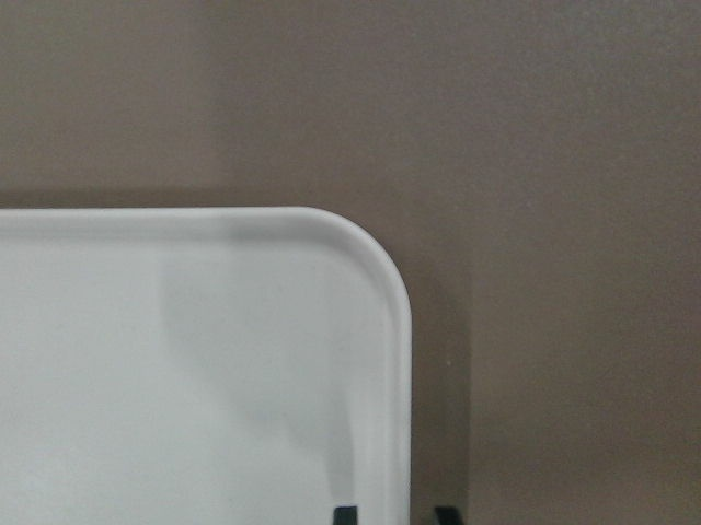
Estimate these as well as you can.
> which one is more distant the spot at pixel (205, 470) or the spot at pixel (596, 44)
The spot at pixel (205, 470) is the more distant one.
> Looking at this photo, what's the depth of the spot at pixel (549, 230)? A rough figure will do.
Estimated at 15 cm.
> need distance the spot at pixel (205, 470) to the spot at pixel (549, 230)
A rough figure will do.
Best guess: 14 cm.
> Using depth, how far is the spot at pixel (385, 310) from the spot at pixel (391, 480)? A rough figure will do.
I get 5 cm.
